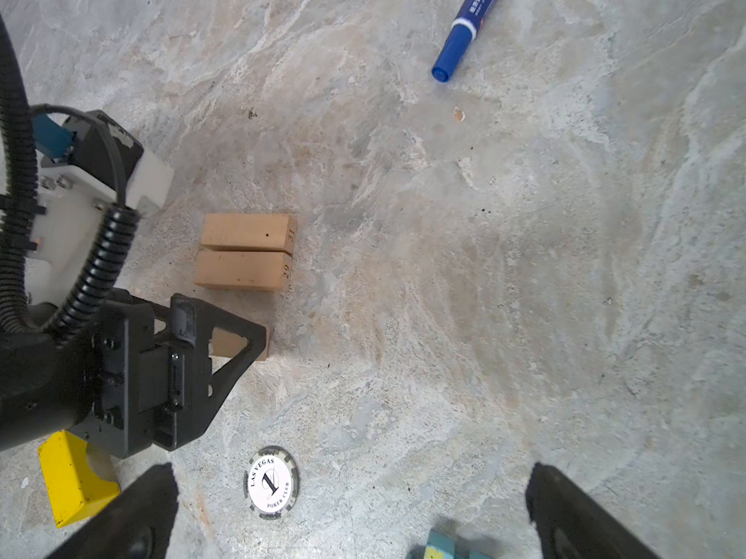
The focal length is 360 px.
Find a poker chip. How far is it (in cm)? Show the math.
Position in the image: (273, 477)
Edge pixels: (243, 482), (299, 482)
Size in pixels = 299 - 243 = 56 px
True size ≈ 3.9 cm
Depth = focal length · true size / size in pixels = 360 · 3.9 / 56 = 25.1 cm
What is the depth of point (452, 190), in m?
0.246
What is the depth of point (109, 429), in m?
0.163
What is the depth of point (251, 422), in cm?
25.4
